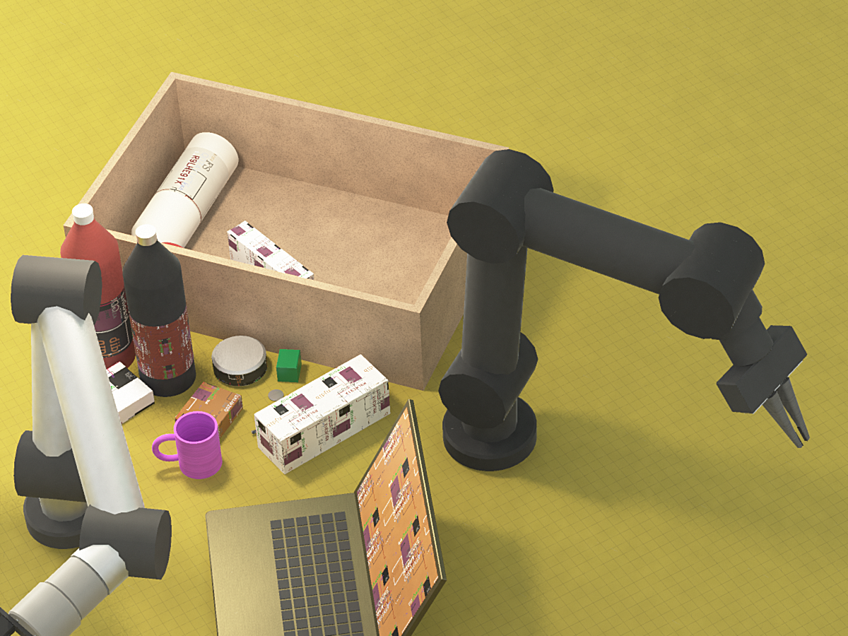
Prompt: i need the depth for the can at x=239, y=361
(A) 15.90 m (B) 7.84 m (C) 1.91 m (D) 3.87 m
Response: D

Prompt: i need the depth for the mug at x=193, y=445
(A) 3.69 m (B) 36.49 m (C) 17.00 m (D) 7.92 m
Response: A

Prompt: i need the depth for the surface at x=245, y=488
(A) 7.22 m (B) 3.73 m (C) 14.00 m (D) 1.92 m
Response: B

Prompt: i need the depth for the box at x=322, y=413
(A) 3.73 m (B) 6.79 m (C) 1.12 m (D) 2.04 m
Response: A

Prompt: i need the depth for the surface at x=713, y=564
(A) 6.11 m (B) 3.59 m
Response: B

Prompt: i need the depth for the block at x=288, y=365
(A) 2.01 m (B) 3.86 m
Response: B

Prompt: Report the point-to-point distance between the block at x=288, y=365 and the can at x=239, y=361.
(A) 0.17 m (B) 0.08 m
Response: B

